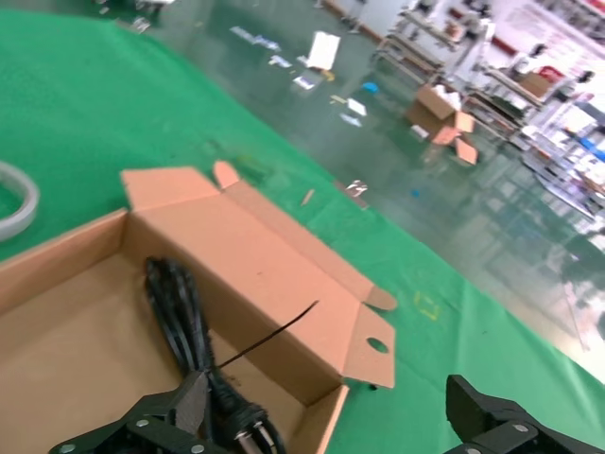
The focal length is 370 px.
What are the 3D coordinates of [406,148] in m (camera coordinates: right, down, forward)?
(1.073, -0.850, 3.915)

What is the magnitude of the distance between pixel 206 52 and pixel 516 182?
14.735ft

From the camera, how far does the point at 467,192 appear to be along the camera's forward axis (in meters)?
3.93

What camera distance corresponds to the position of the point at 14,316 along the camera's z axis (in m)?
0.27

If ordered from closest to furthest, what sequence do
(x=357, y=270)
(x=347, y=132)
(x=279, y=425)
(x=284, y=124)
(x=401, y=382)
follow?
(x=279, y=425), (x=401, y=382), (x=357, y=270), (x=284, y=124), (x=347, y=132)

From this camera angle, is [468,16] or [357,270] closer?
[357,270]

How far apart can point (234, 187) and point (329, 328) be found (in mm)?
246

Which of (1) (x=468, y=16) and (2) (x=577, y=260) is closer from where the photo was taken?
(2) (x=577, y=260)

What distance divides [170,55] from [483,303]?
2.431 feet

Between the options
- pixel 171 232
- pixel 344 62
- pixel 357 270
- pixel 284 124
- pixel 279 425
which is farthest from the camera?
pixel 344 62

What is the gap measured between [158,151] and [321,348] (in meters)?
0.34

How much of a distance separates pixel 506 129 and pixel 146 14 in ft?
19.64

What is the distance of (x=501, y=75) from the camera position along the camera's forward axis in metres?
6.29

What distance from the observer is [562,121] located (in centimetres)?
614.0

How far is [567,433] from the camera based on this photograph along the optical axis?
48.7 centimetres

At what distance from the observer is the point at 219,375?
303 mm

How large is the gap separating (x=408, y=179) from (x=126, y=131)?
312.2cm

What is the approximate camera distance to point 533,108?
247.41 inches

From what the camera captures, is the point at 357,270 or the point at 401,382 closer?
the point at 401,382

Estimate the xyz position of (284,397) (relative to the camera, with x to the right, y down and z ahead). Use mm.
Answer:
(-18, 150, 329)

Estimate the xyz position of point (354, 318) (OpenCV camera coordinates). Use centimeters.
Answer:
(5.8, 10.1, 42.3)

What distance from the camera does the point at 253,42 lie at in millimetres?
3972

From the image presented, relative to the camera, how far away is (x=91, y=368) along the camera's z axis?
269 millimetres
